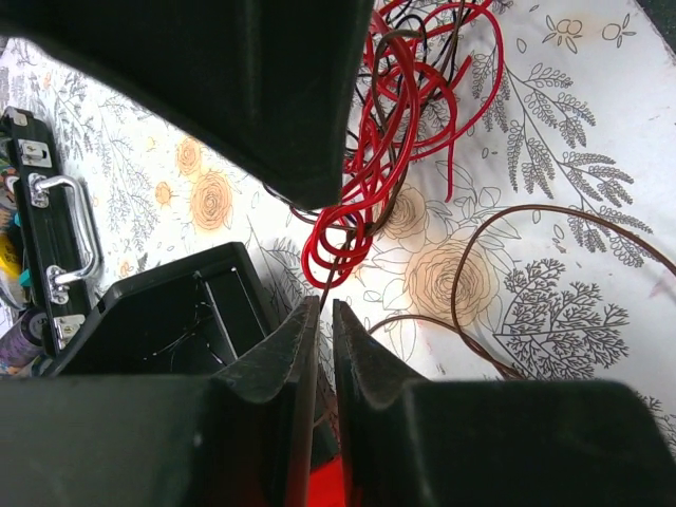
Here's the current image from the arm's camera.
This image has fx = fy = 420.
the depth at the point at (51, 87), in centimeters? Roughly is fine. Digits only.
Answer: 43
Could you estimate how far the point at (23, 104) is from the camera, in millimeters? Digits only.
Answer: 473
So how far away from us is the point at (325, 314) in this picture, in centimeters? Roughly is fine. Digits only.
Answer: 23
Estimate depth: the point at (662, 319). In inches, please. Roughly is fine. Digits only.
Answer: 6
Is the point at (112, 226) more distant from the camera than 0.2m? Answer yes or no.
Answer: Yes
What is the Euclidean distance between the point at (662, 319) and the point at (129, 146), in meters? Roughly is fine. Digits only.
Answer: 0.36
